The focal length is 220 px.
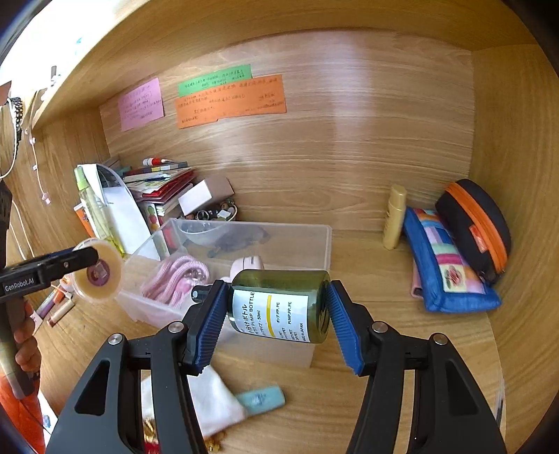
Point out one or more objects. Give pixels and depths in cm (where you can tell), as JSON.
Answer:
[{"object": "blue patchwork pouch", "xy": [447, 272], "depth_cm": 18.3}, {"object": "white cloth bag", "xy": [216, 401], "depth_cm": 13.3}, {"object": "black pouch", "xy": [471, 223]}, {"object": "white label", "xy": [282, 307], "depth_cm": 10.0}, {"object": "jar", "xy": [100, 271], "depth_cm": 16.2}, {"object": "bin", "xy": [315, 241], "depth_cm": 28.2}]

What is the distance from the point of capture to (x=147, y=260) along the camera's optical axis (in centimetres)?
27.5

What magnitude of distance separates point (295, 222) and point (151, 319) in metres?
0.29

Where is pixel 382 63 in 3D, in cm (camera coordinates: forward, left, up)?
(20.9, -15.3, 24.3)

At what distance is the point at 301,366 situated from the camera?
188mm

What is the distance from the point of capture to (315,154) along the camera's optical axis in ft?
1.06

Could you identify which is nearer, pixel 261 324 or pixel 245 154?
pixel 261 324

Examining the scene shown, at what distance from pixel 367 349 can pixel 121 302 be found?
0.29 m

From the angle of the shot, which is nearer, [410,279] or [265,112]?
[410,279]

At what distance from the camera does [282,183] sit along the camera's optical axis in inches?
14.31

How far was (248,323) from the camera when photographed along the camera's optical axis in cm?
10.6

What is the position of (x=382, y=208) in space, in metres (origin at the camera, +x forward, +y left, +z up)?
(0.338, -0.182, 0.040)

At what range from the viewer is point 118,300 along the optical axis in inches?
8.56

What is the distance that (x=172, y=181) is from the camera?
1.078 ft

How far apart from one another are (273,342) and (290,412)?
0.08m

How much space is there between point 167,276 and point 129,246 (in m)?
0.19

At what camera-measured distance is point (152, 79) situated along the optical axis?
0.29 meters

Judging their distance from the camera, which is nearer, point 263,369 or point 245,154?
point 263,369
